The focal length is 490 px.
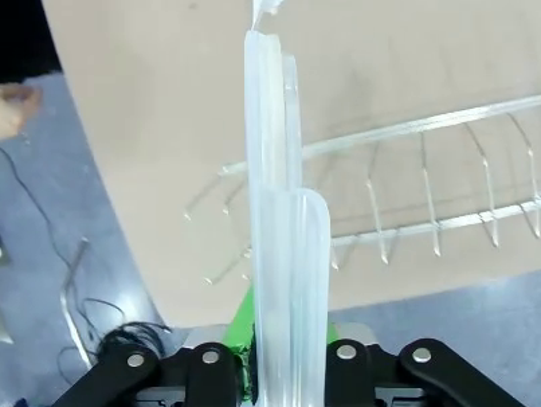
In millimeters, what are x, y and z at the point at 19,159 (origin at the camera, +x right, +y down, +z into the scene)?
(-989, -161, 1740)

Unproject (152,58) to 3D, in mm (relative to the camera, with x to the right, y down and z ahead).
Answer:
(-115, -139, 447)

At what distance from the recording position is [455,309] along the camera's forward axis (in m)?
1.40

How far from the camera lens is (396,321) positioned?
148.5 cm

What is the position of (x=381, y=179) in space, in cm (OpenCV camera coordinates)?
(9.9, -2.1, 42.5)

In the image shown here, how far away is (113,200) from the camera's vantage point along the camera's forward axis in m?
0.52

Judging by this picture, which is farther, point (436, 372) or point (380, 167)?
point (380, 167)

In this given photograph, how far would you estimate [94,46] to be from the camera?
0.46m

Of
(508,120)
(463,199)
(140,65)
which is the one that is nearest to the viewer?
(508,120)

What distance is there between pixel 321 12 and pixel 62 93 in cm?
143.8

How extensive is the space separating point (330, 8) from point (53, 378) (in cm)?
243.8

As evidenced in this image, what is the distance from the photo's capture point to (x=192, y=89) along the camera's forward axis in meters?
0.45

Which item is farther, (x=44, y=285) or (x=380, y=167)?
(x=44, y=285)

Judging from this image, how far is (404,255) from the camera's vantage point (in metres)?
0.44

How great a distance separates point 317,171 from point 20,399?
2.69 metres

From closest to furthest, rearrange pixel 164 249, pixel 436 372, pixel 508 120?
pixel 436 372 → pixel 508 120 → pixel 164 249

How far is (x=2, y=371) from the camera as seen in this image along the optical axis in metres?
2.41

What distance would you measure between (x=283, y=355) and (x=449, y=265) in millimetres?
364

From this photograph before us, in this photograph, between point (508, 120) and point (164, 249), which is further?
point (164, 249)

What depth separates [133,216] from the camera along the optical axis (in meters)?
0.52

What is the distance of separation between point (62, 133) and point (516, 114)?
160.2 cm

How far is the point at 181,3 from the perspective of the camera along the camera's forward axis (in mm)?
418

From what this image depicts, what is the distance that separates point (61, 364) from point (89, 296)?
582 millimetres
